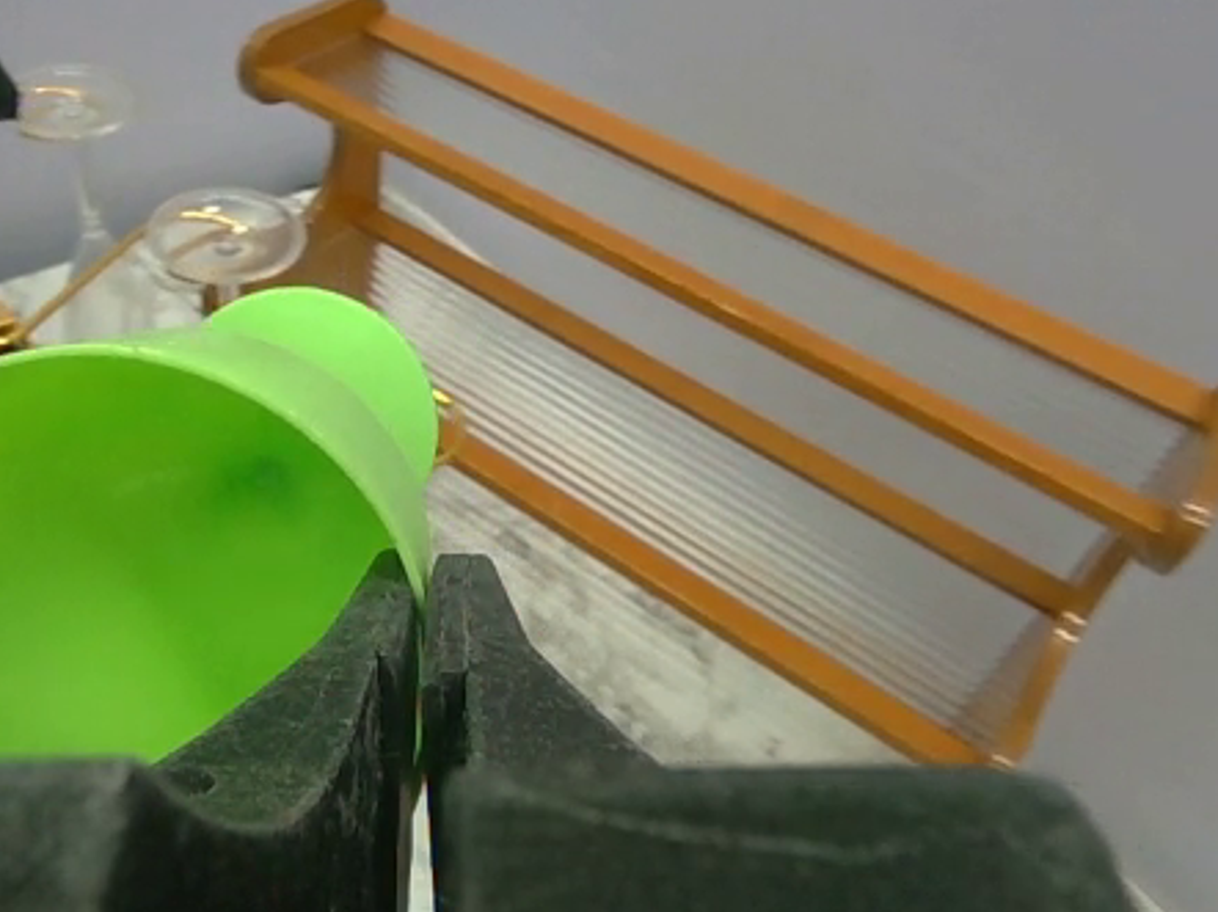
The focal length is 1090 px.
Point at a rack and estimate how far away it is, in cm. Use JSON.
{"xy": [907, 475], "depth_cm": 60.6}
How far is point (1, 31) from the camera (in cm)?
79.5
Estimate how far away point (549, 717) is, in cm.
8.8
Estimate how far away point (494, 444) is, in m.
0.602
